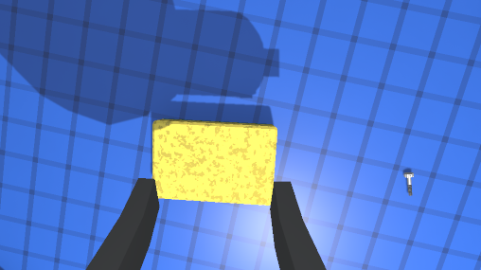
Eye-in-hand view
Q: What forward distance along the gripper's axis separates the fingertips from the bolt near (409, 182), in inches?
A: About 3.1 in
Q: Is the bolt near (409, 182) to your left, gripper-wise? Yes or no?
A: No
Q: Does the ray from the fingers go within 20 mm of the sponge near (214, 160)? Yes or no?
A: No
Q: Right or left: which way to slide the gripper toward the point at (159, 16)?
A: Left
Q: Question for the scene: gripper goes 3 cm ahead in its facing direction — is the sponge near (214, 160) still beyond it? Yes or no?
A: Yes
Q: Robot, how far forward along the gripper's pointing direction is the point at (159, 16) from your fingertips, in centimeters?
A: About 15.3 cm
